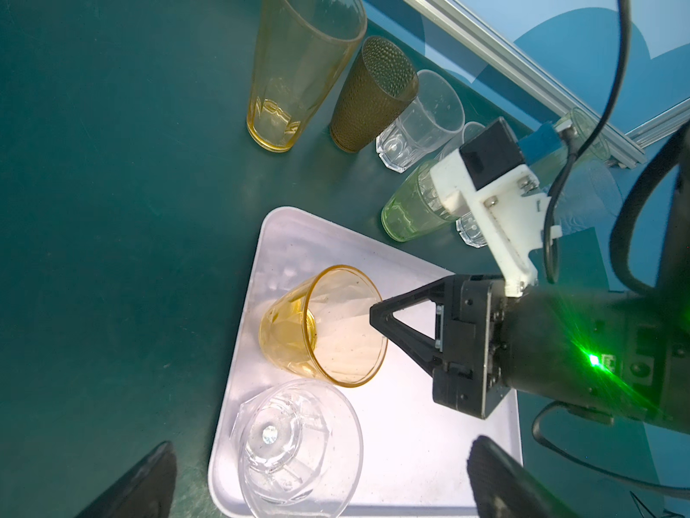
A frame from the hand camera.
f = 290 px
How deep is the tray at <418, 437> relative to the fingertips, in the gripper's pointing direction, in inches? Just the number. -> 6.0
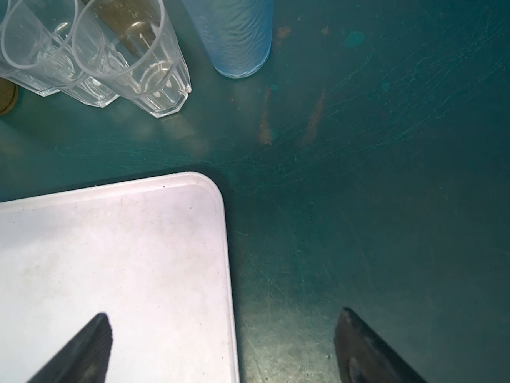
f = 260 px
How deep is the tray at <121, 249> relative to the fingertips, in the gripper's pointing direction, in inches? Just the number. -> 5.6
